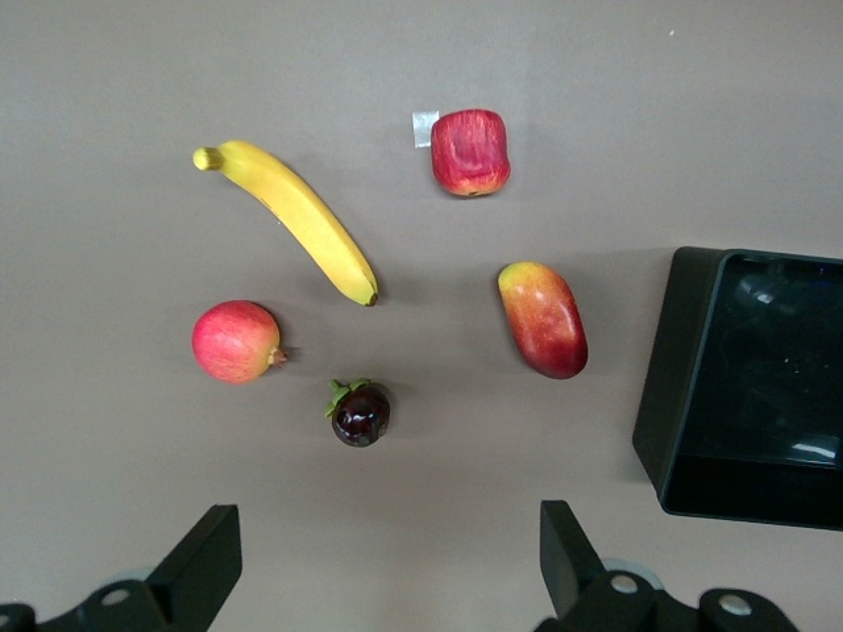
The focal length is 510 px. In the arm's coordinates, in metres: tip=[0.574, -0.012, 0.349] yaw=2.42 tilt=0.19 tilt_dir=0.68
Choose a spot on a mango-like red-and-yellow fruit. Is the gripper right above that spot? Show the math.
Mango-like red-and-yellow fruit: at (543, 320)
Spot straight below the gripper: (426, 287)
Gap right in the image ~ 0.106 m
Gap up in the image ~ -0.020 m
Image right, in the arm's axes = (cos(yaw), sin(yaw)) = (cos(2.42), sin(2.42)) = (-0.751, 0.661)
Image up, in the arm's axes = (-sin(yaw), cos(yaw)) = (-0.661, -0.751)
Move = gap right * image right + gap up * image up = 0.106 * (-0.751, 0.661) + (-0.020) * (-0.661, -0.751) = (-0.066, 0.085) m
Goal = tip + move = (0.574, -0.012) + (-0.066, 0.085) = (0.508, 0.073) m
Distance to move = sqrt((-0.066)**2 + 0.085**2) = 0.108 m
Lined up (within 0.02 m)? 0.108 >= 0.02, so no
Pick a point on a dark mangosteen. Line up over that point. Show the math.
Dark mangosteen: at (358, 412)
Spot straight below the gripper: (426, 287)
Gap right in the image ~ -0.065 m
Gap up in the image ~ -0.113 m
Image right, in the arm's axes = (cos(yaw), sin(yaw)) = (cos(2.42), sin(2.42)) = (-0.751, 0.661)
Image up, in the arm's axes = (-sin(yaw), cos(yaw)) = (-0.661, -0.751)
Move = gap right * image right + gap up * image up = -0.065 * (-0.751, 0.661) + (-0.113) * (-0.661, -0.751) = (0.124, 0.042) m
Goal = tip + move = (0.574, -0.012) + (0.124, 0.042) = (0.698, 0.030) m
Distance to move = sqrt(0.124**2 + 0.042**2) = 0.131 m
Already lined up (within 0.02 m)? 0.131 >= 0.02, so no
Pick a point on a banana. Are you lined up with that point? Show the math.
Banana: at (293, 219)
Spot straight below the gripper: (426, 287)
Gap right in the image ~ -0.117 m
Gap up in the image ~ 0.071 m
Image right, in the arm's axes = (cos(yaw), sin(yaw)) = (cos(2.42), sin(2.42)) = (-0.751, 0.661)
Image up, in the arm's axes = (-sin(yaw), cos(yaw)) = (-0.661, -0.751)
Move = gap right * image right + gap up * image up = -0.117 * (-0.751, 0.661) + 0.071 * (-0.661, -0.751) = (0.041, -0.131) m
Goal = tip + move = (0.574, -0.012) + (0.041, -0.131) = (0.615, -0.143) m
Distance to move = sqrt(0.041**2 + (-0.131)**2) = 0.137 m
Lined up (within 0.02 m)? 0.137 >= 0.02, so no
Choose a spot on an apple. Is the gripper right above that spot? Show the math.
Apple: at (470, 150)
Spot straight below the gripper: (426, 287)
Gap right in the image ~ 0.041 m
Gap up in the image ~ 0.126 m
Image right, in the arm's axes = (cos(yaw), sin(yaw)) = (cos(2.42), sin(2.42)) = (-0.751, 0.661)
Image up, in the arm's axes = (-sin(yaw), cos(yaw)) = (-0.661, -0.751)
Move = gap right * image right + gap up * image up = 0.041 * (-0.751, 0.661) + 0.126 * (-0.661, -0.751) = (-0.114, -0.068) m
Goal = tip + move = (0.574, -0.012) + (-0.114, -0.068) = (0.460, -0.080) m
Distance to move = sqrt((-0.114)**2 + (-0.068)**2) = 0.133 m
Lined up (within 0.02 m)? 0.133 >= 0.02, so no
